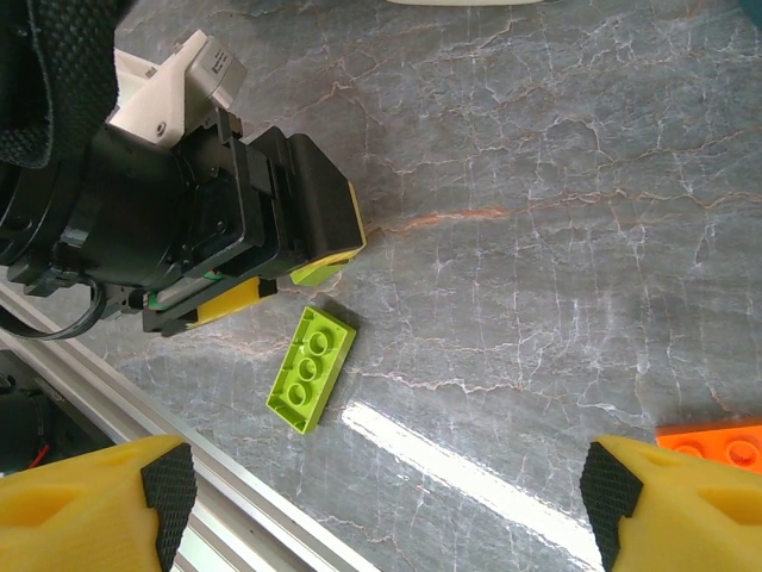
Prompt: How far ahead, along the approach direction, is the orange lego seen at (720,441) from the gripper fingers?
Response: About 51 mm.

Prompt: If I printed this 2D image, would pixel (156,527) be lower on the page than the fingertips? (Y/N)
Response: Y.

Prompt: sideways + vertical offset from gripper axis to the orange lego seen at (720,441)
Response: 115 mm right, 47 mm down.

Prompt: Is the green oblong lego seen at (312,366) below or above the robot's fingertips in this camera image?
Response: Above.

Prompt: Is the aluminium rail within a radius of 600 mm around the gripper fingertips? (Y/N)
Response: Y.

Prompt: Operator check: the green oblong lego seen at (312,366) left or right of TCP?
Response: Left.

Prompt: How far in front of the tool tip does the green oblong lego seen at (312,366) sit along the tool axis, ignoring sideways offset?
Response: About 145 mm.

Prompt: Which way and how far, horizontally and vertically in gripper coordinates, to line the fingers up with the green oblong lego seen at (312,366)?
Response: 41 mm left, 84 mm down.

